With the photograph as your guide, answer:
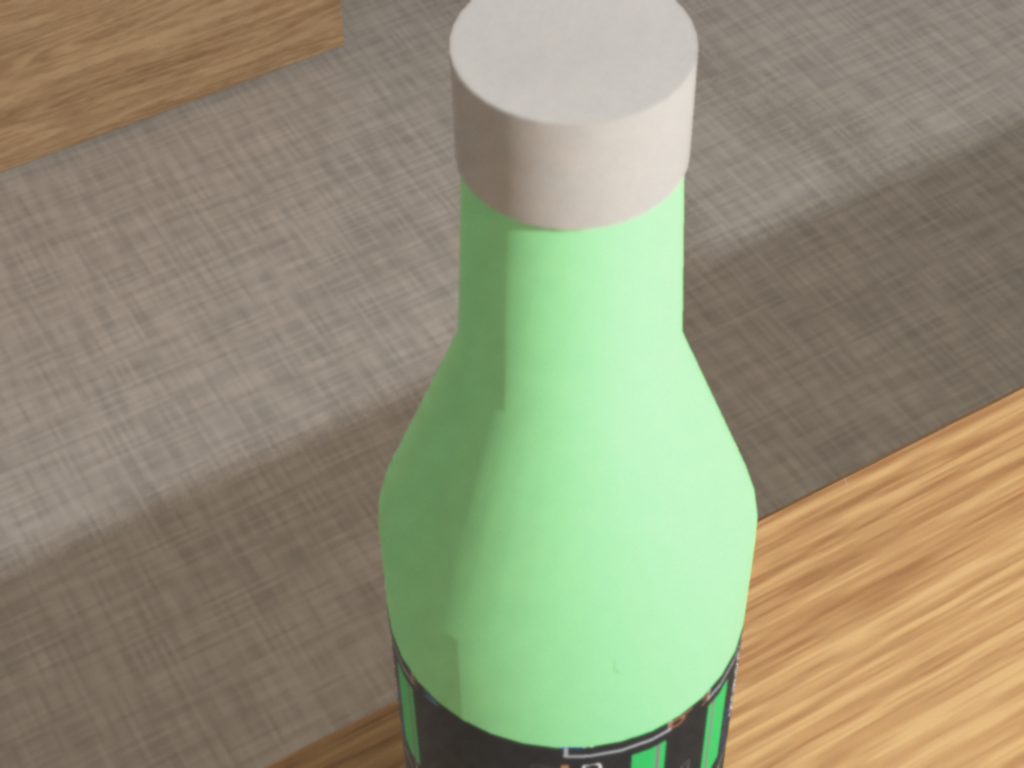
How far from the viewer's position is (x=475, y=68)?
223mm

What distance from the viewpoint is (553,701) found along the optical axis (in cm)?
28.3

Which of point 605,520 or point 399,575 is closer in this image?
point 605,520

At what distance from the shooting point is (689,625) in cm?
27.9

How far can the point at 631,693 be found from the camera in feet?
0.93

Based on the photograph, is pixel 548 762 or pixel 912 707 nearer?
pixel 548 762

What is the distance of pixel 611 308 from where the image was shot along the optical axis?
0.24 m

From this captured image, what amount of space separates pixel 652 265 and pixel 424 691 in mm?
96

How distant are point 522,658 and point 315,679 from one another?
89.3 cm

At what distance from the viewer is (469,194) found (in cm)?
23.7

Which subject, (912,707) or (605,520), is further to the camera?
(912,707)

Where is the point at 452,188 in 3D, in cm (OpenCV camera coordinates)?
(-4.6, -15.0, 143.5)

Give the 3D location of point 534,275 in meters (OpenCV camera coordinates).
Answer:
(0.003, -0.014, 0.236)

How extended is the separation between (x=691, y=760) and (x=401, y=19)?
51.83 inches

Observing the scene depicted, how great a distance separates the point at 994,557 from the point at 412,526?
22.2cm

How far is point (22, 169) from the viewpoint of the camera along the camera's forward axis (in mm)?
1456

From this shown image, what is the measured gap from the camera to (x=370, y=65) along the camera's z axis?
5.026 ft
